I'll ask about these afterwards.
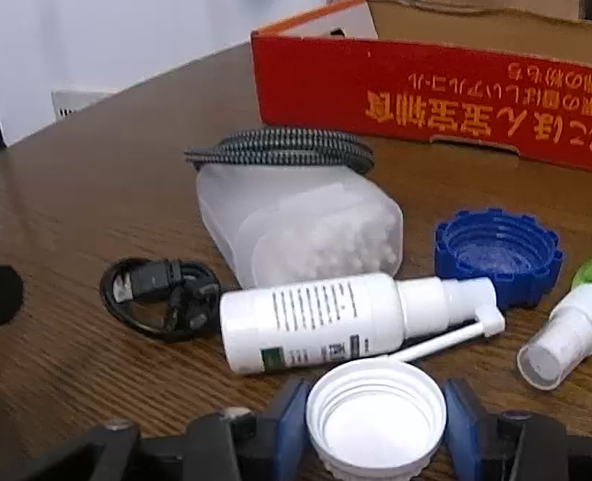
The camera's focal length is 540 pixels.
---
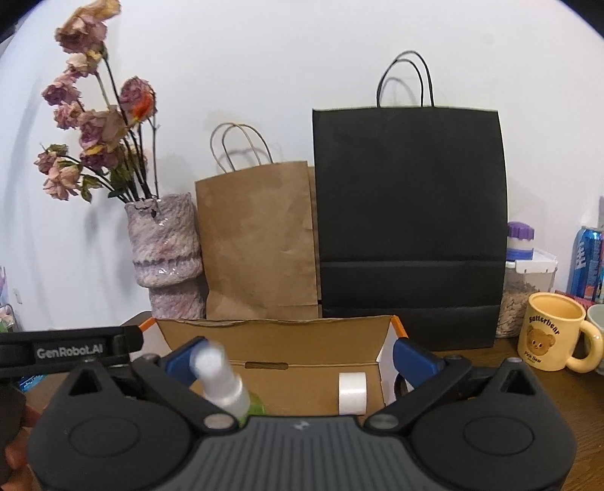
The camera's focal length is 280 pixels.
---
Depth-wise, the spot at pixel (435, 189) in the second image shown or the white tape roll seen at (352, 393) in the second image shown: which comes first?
The white tape roll seen at (352, 393) in the second image shown
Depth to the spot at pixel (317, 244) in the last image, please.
41.6 cm
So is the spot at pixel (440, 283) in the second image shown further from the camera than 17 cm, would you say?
Yep
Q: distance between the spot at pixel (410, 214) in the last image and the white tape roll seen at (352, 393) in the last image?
21.9 cm
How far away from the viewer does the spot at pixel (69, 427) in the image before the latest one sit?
17.4 cm
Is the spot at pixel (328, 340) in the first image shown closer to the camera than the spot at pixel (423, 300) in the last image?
Yep
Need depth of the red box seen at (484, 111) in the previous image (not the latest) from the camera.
32.1 cm
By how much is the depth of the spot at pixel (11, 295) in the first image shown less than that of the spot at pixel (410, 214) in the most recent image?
17.0 cm
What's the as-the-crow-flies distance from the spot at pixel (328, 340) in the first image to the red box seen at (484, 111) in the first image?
21.6 cm
